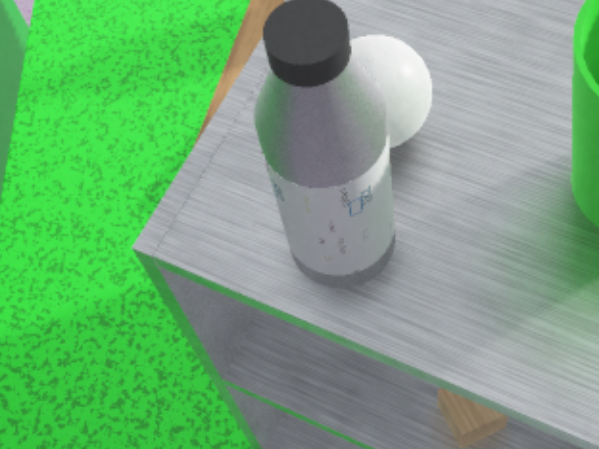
The vector from the surface at [164, 202] to the bottle near [325, 144] has a length of 6.3 inches.
The vector from the surface at [375, 16] to the surface at [325, 114] has a length of 8.1 inches.
The vector from the surface at [436, 89] to the surface at [436, 85] has a length of 0.1 inches.
The vector from the surface at [450, 323] to the surface at [571, 388] has a length of 2.4 inches.
In terms of distance to the camera, between the surface at [375, 16] and the bottle near [325, 144] the larger belongs to the surface at [375, 16].
Along the camera's viewing axis, the surface at [436, 89] is 20.4 inches out.
